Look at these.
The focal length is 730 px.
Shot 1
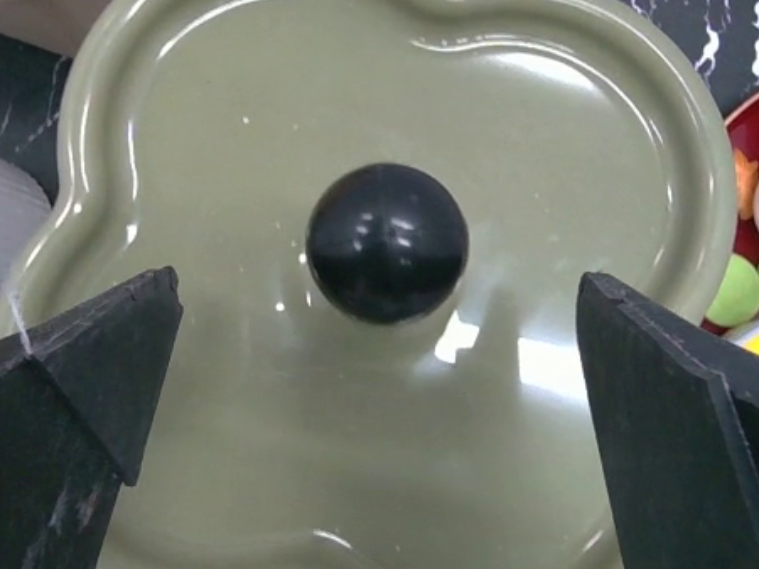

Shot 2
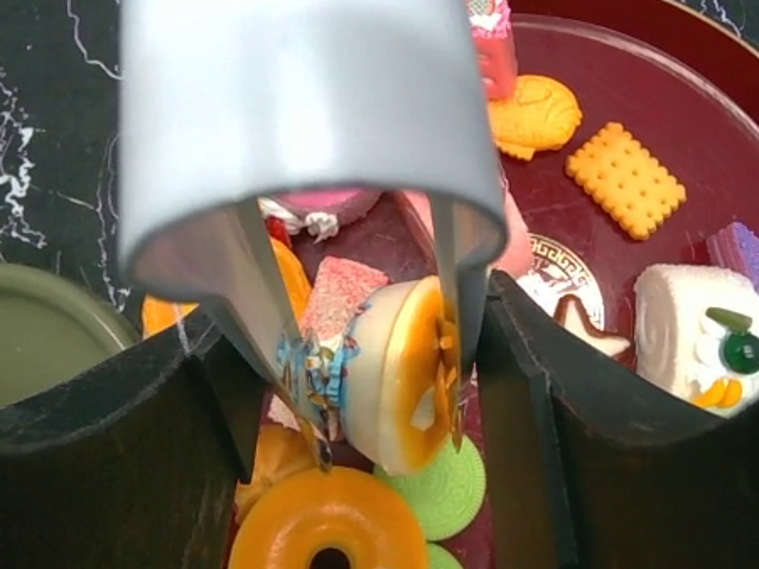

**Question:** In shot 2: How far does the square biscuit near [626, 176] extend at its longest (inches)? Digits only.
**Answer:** 1.9

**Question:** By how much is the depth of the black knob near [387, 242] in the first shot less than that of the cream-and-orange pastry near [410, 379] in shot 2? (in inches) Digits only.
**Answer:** 0.9

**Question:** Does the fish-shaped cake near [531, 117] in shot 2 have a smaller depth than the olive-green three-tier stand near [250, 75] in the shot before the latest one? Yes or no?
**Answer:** No.

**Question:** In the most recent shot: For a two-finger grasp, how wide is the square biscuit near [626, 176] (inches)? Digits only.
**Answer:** 1.3

